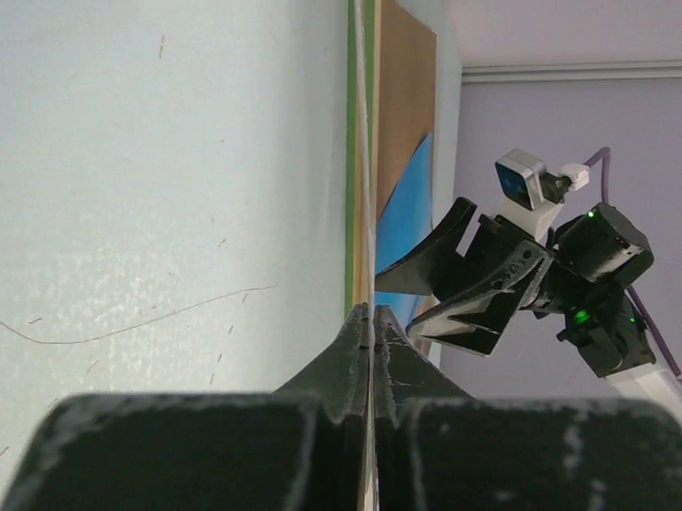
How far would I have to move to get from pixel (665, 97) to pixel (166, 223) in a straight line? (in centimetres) Around 97.8 cm.
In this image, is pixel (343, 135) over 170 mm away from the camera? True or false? True.
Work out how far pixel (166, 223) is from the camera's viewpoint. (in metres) Around 0.196 m.
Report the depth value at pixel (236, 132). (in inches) Around 9.2 in.
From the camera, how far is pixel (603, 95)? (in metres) Around 0.862 m.
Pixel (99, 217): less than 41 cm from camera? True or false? True.
